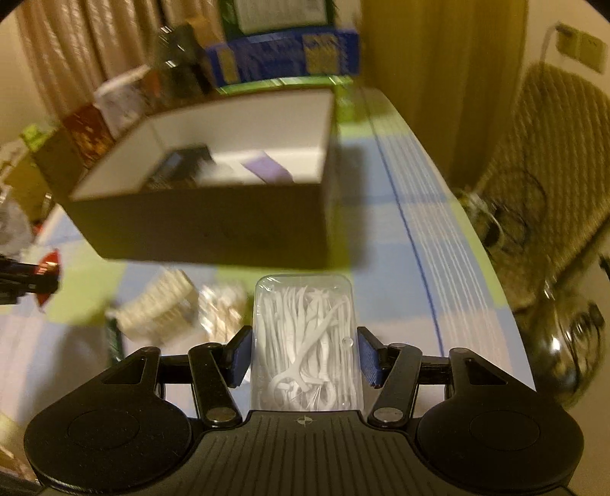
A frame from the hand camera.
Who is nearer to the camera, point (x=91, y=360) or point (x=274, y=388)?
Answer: point (x=274, y=388)
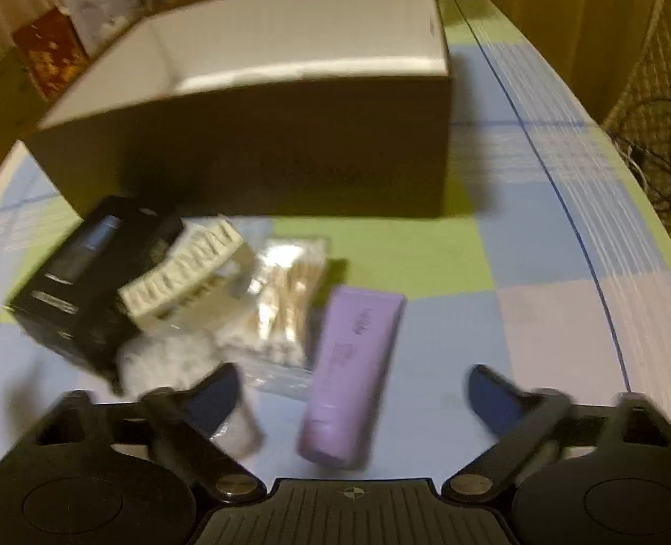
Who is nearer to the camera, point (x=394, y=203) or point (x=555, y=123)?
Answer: point (x=394, y=203)
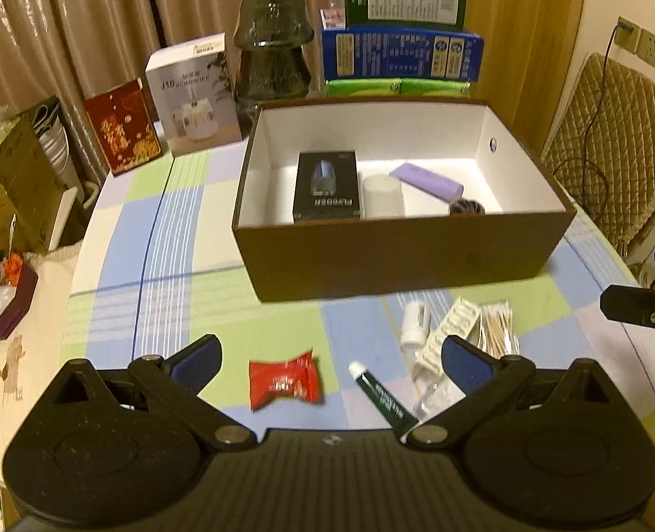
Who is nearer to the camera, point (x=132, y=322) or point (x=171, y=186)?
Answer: point (x=132, y=322)
